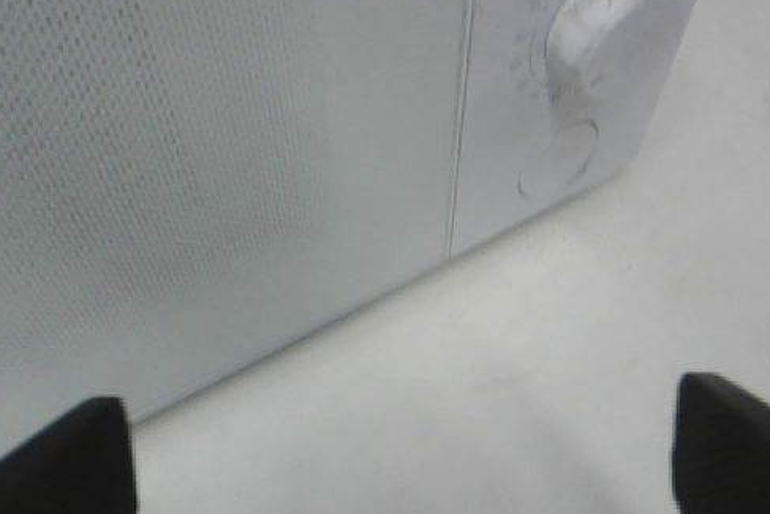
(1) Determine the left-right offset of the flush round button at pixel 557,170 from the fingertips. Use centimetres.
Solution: right: 5.9
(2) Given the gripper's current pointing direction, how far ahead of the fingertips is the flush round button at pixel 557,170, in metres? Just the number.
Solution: 0.186
